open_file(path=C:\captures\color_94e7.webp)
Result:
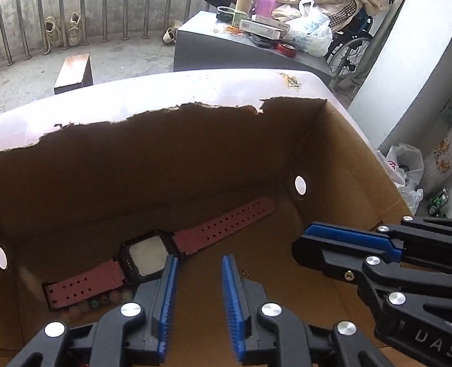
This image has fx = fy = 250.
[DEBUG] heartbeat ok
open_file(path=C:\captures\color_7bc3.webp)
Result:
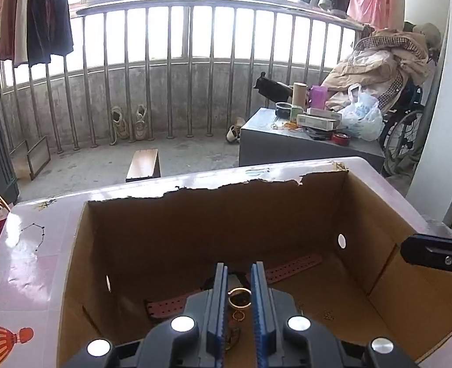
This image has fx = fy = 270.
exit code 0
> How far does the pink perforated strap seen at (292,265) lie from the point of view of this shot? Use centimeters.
31.0
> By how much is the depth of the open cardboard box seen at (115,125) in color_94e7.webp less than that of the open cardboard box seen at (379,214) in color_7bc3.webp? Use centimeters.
11.5
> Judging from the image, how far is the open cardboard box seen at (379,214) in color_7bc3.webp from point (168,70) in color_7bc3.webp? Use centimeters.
177.2
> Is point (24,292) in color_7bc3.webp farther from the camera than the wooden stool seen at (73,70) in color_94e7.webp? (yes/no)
No.
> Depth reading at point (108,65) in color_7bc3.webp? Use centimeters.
158.7
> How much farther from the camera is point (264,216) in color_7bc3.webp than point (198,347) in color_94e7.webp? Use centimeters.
13.5
